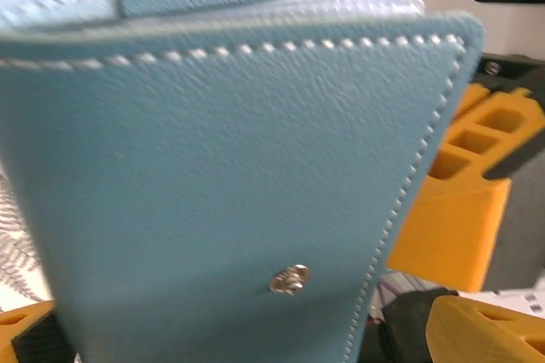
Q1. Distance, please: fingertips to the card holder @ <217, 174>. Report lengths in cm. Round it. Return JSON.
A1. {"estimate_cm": 5}

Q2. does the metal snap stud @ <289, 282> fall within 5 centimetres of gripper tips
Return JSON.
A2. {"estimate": true}

